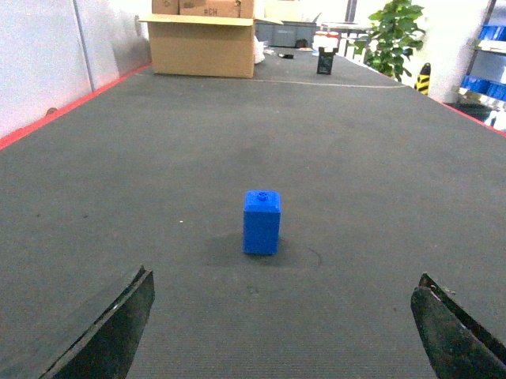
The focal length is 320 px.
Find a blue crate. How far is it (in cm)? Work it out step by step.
Position in the image: (262, 204)
Opposite edges: (261, 254), (263, 190)
Apparent size = √((263 - 261)² + (254 - 190)²) = 64 px
Real size ≈ 8.2 cm
Depth = focal length × real size / apparent size = 320 × 8.2 / 64 = 41.0 cm
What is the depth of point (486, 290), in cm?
38.2
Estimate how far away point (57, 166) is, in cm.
61.1
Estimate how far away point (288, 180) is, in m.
0.61
